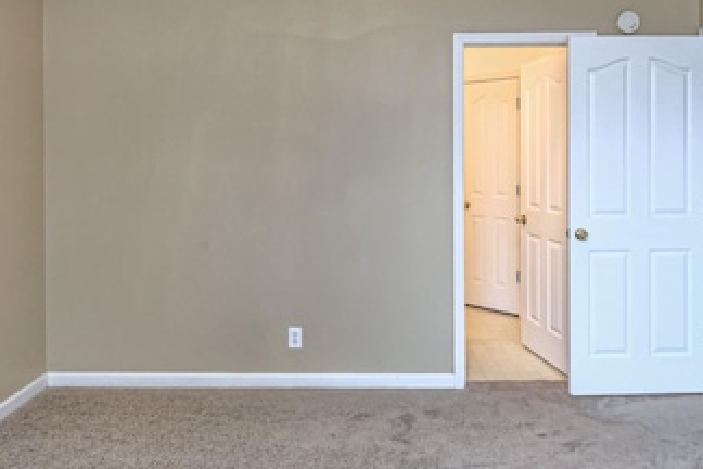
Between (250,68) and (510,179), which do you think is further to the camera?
(510,179)

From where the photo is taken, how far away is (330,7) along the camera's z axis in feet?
10.7

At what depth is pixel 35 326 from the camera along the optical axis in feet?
11.4

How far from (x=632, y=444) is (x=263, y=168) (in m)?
2.43

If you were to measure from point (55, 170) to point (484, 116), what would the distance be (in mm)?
3535

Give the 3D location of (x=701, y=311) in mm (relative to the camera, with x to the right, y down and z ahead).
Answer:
(2044, 429, 3329)

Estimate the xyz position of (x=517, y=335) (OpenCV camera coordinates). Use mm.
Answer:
(1303, 758, 4524)

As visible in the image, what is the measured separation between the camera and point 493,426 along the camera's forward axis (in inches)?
120

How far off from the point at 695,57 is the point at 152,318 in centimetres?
355

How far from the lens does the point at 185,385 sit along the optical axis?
11.7 feet

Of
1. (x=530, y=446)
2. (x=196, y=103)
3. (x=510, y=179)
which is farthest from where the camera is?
(x=510, y=179)

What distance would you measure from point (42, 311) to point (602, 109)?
139 inches

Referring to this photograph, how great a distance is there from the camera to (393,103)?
334cm

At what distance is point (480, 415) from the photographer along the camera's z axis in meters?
3.18

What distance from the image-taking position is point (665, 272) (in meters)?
3.30

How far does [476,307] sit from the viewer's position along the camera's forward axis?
17.8 ft

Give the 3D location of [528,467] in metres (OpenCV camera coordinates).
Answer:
(0.79, 1.02, 2.66)

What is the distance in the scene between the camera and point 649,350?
3.37 m

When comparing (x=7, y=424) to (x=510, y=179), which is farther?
(x=510, y=179)

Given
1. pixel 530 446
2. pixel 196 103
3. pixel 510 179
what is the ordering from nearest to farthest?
pixel 530 446 → pixel 196 103 → pixel 510 179

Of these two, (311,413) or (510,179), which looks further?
(510,179)

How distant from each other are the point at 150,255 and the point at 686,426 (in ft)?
10.2

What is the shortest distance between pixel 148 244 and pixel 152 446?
3.79ft
